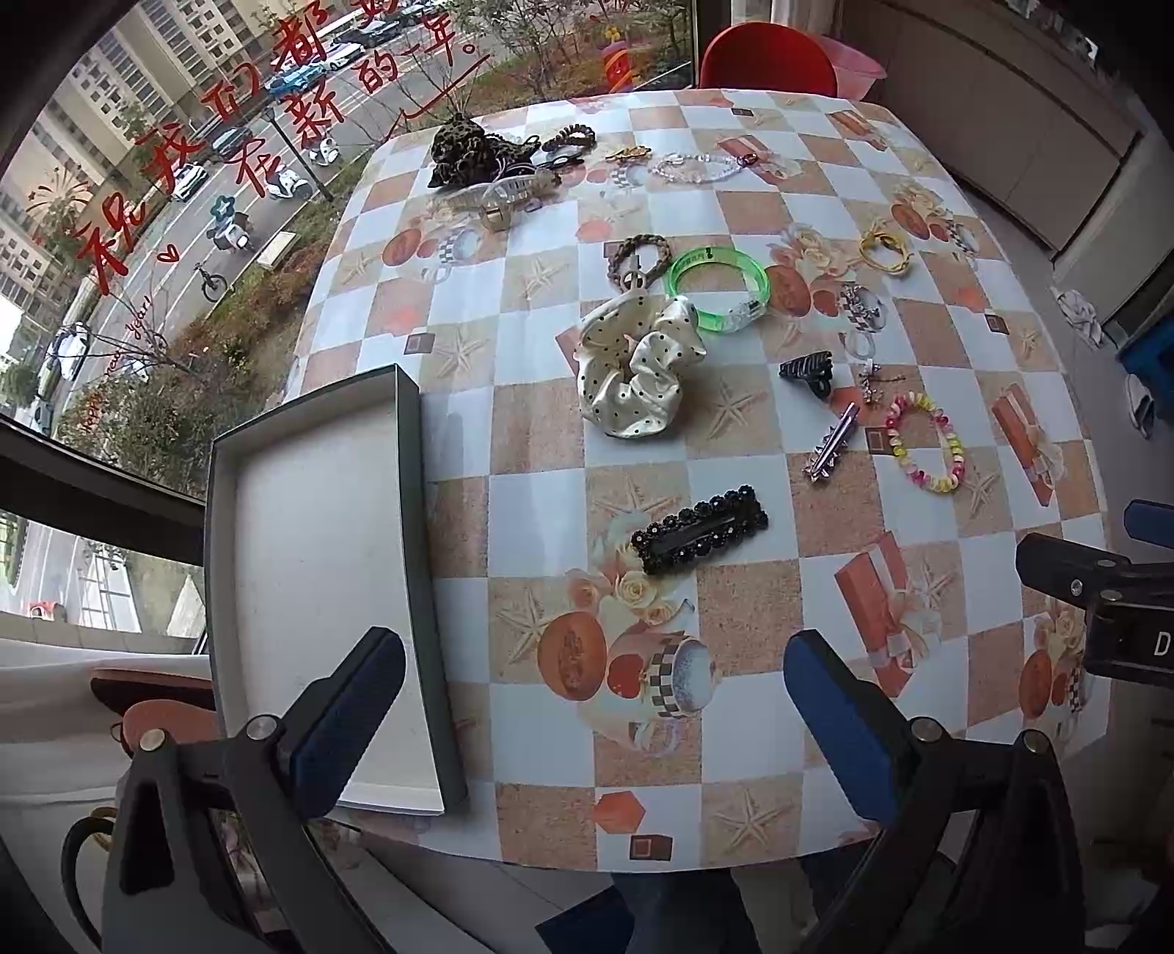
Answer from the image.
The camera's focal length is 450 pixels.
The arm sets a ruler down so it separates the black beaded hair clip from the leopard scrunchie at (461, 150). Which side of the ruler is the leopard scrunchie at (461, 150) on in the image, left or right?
left
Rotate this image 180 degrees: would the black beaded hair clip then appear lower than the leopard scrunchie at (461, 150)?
no
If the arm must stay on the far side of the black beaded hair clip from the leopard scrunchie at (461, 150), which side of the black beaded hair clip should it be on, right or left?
right
